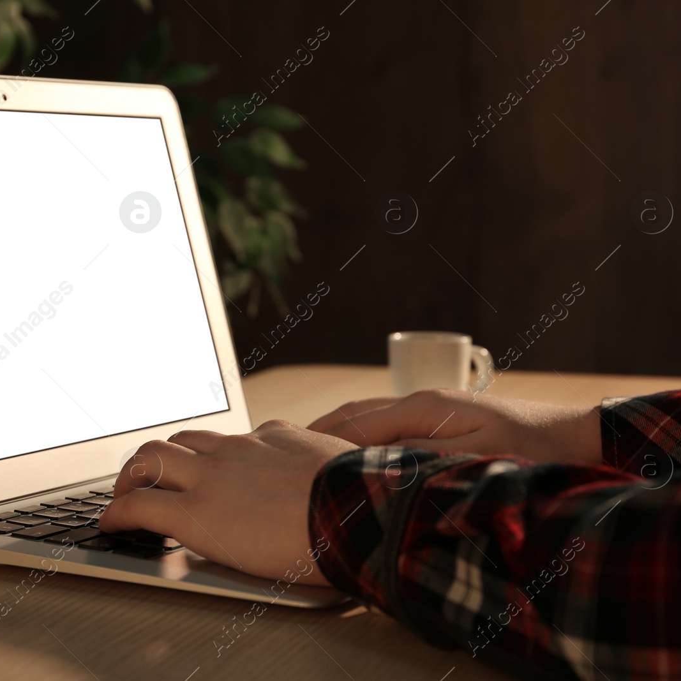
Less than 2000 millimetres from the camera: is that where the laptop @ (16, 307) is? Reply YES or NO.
YES

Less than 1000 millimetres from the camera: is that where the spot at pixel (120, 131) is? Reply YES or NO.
YES

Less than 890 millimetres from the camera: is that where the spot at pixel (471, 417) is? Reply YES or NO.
YES

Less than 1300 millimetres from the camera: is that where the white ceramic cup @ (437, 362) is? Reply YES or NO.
YES

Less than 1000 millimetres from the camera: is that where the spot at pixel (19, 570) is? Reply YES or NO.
YES

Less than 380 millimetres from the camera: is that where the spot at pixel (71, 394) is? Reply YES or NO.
NO

